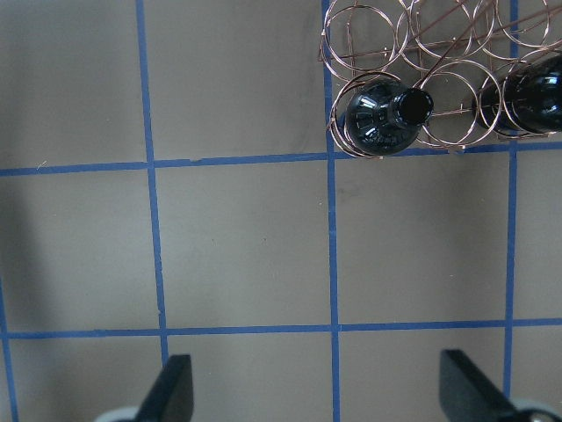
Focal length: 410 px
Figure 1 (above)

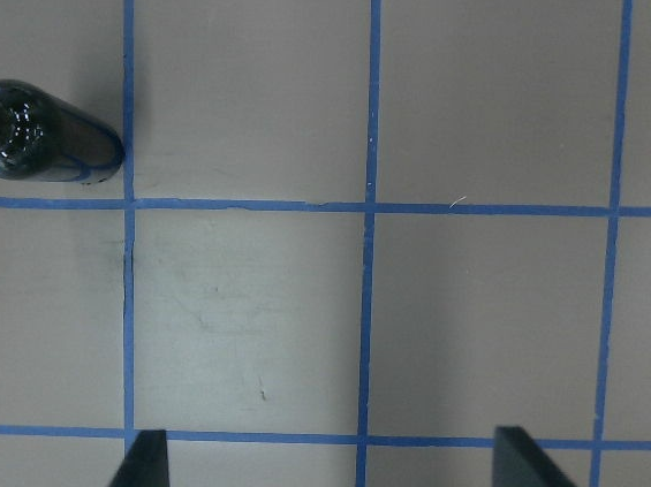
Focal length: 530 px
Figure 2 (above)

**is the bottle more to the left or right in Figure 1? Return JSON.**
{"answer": "right"}

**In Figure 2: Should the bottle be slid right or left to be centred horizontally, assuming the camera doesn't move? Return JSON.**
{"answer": "right"}

